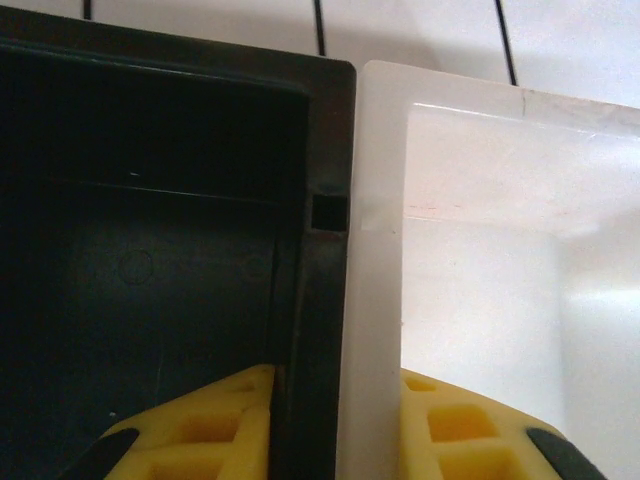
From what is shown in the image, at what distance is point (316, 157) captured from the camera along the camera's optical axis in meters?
0.080

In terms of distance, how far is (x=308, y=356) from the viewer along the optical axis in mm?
71

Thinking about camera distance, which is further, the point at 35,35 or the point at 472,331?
the point at 472,331

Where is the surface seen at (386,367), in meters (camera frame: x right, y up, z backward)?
(0.013, -0.023, -0.074)

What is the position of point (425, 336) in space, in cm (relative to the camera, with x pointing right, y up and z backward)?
(4.4, -3.9, -16.2)

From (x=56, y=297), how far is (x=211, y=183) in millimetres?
68

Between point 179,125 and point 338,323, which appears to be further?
point 179,125

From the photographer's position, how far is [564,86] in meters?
0.207

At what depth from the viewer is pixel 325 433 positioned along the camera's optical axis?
0.071 metres

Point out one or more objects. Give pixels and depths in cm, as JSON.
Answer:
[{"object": "white bin", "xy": [480, 260], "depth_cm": 17.5}, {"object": "black bin", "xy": [151, 200], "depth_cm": 15.0}]

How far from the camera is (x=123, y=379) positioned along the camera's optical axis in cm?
13.3

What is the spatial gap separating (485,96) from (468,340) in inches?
4.15

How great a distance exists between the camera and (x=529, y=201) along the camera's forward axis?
151mm

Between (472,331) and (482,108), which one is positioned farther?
(472,331)

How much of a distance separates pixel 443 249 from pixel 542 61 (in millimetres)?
123

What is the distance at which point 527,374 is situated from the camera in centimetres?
16.8

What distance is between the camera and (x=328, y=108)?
3.38 inches
